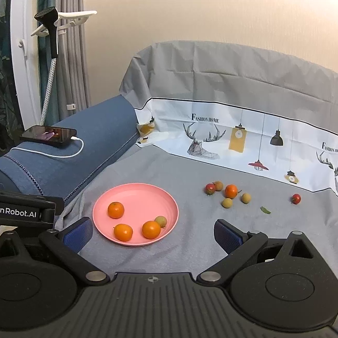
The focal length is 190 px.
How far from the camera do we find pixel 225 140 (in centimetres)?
77.9

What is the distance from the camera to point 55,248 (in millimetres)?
68

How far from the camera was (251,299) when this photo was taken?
0.144 feet

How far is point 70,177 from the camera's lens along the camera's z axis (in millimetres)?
444

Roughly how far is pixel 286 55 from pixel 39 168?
974 millimetres

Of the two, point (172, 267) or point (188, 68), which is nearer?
point (172, 267)

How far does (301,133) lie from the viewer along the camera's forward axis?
0.675 m

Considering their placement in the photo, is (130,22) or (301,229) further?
(130,22)

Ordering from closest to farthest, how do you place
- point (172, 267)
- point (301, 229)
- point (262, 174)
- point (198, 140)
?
point (172, 267), point (301, 229), point (262, 174), point (198, 140)

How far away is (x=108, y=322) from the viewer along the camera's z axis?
0.116 feet

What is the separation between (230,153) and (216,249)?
0.444 m

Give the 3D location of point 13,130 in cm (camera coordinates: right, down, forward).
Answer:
(-163.5, -43.4, 156.3)

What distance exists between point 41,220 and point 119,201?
37.6cm

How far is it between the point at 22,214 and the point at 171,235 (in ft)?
1.157

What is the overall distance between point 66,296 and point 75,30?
1.269 metres

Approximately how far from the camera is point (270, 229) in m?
0.428

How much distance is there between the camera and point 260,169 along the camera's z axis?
2.167 feet

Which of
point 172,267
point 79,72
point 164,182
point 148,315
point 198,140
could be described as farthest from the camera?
point 79,72

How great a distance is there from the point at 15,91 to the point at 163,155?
100.8cm

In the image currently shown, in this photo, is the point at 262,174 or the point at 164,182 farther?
the point at 262,174

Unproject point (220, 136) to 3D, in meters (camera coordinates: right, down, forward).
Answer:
(0.214, -0.136, 0.783)

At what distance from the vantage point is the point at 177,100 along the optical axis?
2.603 ft

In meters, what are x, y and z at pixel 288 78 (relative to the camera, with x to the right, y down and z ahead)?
(0.512, -0.381, 0.643)
